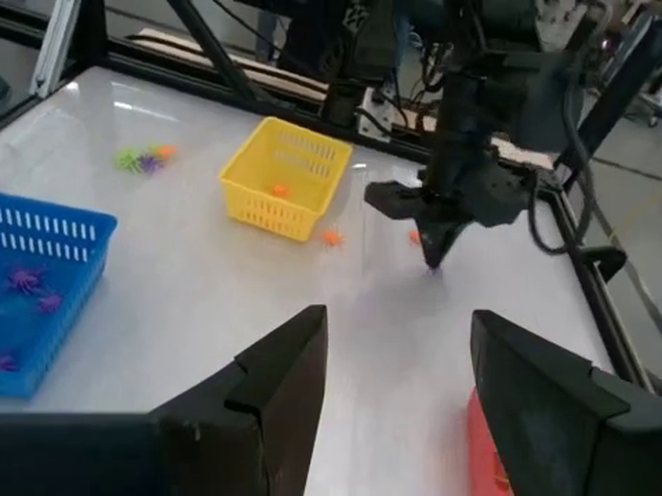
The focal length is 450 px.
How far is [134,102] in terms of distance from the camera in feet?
2.033

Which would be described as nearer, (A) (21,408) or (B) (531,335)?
(B) (531,335)

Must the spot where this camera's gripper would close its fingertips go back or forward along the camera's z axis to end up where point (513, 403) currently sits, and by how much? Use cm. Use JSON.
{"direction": "back", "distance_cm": 3.0}

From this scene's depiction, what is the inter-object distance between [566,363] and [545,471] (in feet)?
0.058

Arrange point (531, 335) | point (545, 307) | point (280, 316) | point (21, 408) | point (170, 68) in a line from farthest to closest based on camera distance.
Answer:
point (170, 68)
point (545, 307)
point (280, 316)
point (21, 408)
point (531, 335)

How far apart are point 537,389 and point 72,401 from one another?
34.5 cm

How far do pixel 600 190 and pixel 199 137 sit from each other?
2.825m

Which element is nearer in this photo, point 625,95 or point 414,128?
point 414,128

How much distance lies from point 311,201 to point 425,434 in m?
0.301

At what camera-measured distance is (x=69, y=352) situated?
0.352 metres

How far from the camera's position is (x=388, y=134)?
0.685 metres

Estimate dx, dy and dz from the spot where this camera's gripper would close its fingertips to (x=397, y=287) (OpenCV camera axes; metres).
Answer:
(0.056, 0.025, 0.382)

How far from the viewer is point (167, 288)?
1.365 ft

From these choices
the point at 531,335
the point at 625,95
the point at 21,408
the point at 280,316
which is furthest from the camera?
the point at 625,95

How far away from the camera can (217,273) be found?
0.443 metres

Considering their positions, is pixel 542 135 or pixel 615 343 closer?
pixel 542 135

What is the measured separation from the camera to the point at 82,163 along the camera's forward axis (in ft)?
1.670

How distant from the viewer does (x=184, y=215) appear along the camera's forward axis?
0.488 m

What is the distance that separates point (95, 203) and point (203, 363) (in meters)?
0.218

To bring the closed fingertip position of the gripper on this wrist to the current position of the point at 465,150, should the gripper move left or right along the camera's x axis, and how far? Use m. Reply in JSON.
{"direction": "right", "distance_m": 0.103}

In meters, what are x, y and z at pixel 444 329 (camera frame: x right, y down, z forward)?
(0.120, 0.086, 0.461)

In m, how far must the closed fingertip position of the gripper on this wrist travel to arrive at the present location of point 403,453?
0.289

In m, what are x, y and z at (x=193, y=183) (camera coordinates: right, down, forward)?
(-0.157, -0.074, 0.528)

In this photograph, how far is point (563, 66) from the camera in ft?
1.095

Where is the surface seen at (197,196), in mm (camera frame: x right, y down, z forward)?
(-149, -58, 515)

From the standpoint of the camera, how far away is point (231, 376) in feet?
0.229

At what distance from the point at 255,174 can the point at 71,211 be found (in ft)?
0.706
